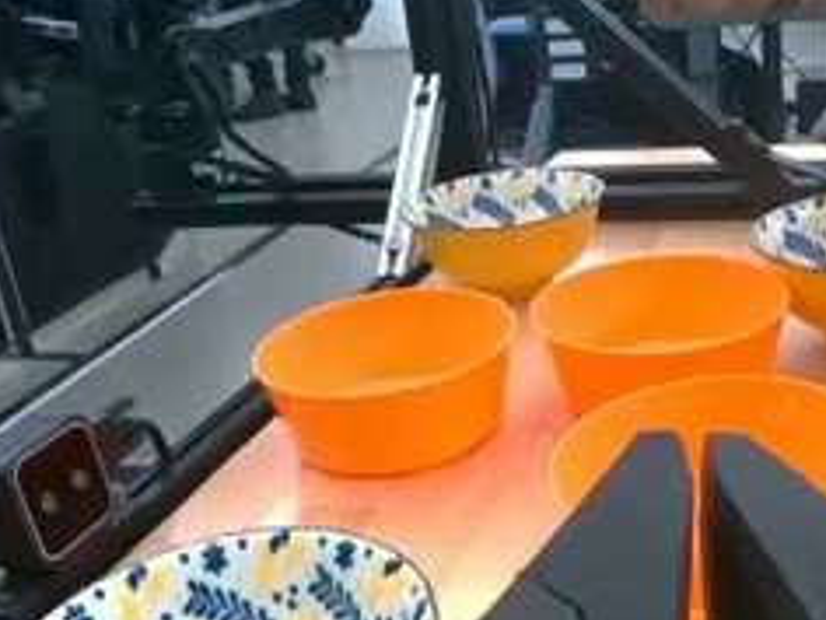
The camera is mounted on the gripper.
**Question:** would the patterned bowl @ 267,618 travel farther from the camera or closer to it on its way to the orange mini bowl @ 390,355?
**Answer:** Farther.

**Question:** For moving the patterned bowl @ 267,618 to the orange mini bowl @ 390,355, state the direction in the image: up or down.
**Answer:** Up.

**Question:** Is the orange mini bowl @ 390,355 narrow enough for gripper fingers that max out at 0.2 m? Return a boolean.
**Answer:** True

